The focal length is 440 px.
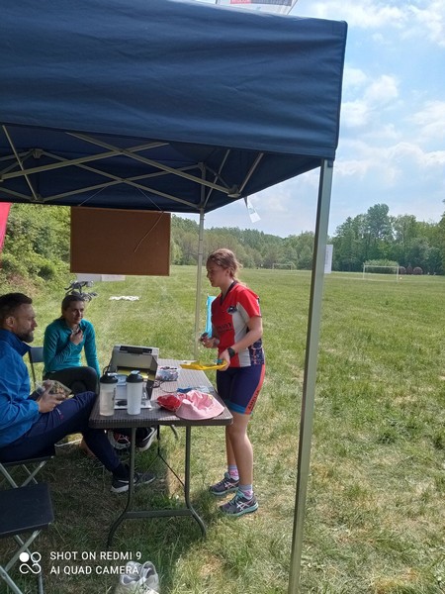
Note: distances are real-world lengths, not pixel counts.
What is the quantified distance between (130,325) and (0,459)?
23.8 feet

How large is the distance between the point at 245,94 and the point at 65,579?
224 centimetres

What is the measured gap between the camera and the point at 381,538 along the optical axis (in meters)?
2.43

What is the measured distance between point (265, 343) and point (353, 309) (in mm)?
8500

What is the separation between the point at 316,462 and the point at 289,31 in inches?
113

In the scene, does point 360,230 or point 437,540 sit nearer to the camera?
point 437,540

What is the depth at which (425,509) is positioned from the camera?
2.78m

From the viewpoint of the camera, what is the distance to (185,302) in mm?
14523

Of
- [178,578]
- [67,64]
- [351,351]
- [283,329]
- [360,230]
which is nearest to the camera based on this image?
[67,64]

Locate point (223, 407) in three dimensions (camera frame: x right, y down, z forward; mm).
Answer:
(8, 567, 2258)

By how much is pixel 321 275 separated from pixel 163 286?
1905 cm

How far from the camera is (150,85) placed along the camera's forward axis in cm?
152

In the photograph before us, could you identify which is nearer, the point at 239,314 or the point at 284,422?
the point at 239,314

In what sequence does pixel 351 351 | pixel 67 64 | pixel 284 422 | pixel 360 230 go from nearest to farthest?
pixel 67 64 < pixel 284 422 < pixel 351 351 < pixel 360 230

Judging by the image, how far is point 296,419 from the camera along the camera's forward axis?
4.23 meters

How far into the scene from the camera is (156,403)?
7.50 feet

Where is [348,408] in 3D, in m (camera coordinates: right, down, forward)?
(1.32, 1.16, 4.58)

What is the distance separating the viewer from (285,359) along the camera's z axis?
7.04 metres

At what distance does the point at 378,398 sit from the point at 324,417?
1.09m

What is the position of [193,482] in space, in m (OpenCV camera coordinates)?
(-0.19, 1.23, 2.91)

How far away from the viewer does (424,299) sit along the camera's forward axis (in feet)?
69.7

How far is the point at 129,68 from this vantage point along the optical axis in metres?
1.49

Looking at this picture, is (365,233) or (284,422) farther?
(365,233)
